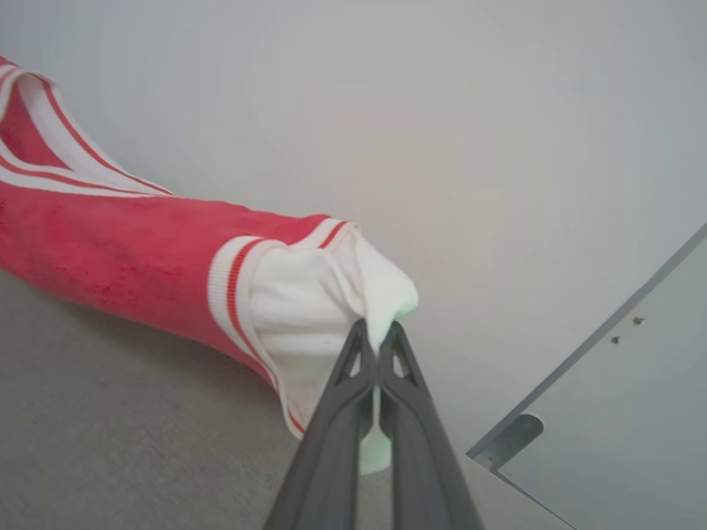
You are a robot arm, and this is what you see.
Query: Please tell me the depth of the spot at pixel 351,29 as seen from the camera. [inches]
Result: I'd estimate 15.7 in.
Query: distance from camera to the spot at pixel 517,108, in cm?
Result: 35.9 cm.
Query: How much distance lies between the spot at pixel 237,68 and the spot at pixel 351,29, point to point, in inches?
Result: It's about 6.7 in.
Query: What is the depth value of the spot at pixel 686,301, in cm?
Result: About 41.2 cm.
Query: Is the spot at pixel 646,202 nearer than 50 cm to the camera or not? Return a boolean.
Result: True
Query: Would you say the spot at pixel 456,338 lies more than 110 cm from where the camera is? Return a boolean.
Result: False
